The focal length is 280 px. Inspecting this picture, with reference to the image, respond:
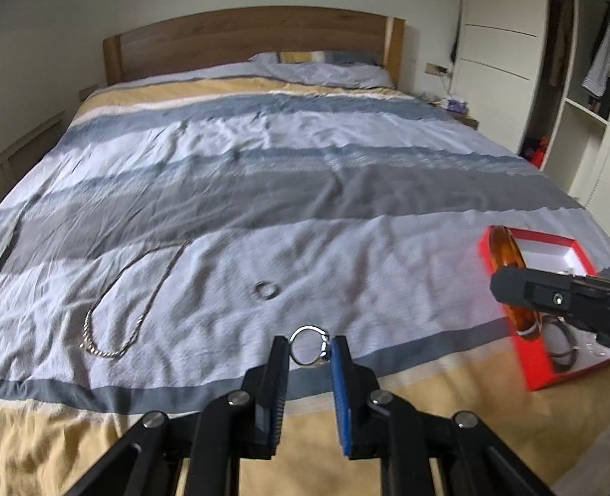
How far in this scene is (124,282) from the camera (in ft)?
0.846

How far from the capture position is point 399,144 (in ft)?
1.963

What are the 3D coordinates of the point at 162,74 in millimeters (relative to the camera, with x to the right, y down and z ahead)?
(-841, -1048, 1285)

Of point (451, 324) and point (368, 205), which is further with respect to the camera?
point (368, 205)

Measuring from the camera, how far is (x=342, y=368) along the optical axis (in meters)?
0.092

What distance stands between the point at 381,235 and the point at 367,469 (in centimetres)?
25.7

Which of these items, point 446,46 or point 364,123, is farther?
point 446,46

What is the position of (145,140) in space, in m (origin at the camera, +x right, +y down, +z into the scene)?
(-0.425, -0.295, 0.626)

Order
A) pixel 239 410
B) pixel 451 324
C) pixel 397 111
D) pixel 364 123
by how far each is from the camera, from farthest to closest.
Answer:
pixel 397 111 → pixel 364 123 → pixel 451 324 → pixel 239 410

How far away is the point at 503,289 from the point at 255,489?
0.615ft

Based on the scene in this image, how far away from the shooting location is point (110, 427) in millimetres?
145

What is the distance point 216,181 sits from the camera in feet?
1.388

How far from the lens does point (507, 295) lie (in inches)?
4.24

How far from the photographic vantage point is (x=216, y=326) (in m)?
0.228

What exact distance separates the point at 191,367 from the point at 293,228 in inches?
7.70

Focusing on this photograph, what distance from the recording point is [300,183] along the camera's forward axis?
422 millimetres

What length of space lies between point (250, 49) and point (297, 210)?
1499mm
